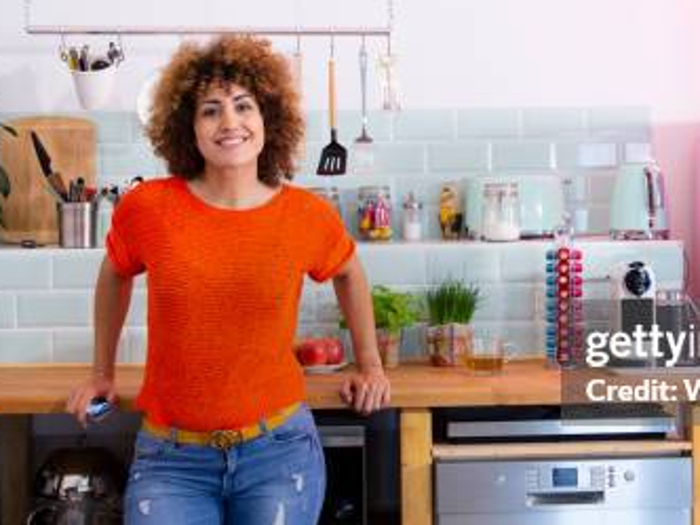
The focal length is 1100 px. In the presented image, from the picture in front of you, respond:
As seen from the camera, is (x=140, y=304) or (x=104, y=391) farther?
(x=140, y=304)

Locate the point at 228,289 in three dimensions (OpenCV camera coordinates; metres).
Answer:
(-0.23, 0.05, 2.12)

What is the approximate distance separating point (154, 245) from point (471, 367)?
101cm

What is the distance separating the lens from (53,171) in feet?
10.7

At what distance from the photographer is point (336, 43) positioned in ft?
10.7

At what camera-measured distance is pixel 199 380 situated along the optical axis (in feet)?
6.97

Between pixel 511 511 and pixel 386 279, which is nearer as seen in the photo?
pixel 511 511

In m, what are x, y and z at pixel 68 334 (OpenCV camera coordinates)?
(-0.78, 0.20, 3.16)

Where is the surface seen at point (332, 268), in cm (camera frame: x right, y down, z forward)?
(-4, 1, 233)

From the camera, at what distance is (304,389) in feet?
7.77

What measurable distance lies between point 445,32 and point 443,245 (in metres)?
0.66

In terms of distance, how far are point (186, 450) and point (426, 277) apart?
1.16m

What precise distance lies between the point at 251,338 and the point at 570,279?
1.10 m

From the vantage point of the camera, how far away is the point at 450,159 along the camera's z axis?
326 centimetres

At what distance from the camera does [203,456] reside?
2126mm

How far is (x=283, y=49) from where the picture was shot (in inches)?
128

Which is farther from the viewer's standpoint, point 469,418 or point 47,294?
point 47,294

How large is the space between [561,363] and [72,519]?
130 cm

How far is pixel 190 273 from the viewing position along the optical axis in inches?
83.5

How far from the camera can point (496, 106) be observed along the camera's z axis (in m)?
3.25

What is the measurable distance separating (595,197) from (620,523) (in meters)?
1.07
